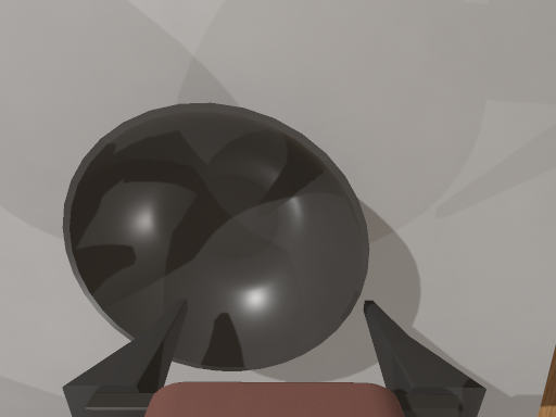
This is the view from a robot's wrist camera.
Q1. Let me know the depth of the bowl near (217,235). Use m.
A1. It's 0.191 metres away.

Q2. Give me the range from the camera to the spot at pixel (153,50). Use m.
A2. That's 0.157 metres.

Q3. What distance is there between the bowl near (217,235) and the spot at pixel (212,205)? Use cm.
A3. That's roughly 1.9 centimetres.

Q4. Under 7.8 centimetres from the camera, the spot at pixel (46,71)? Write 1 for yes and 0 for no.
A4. 0

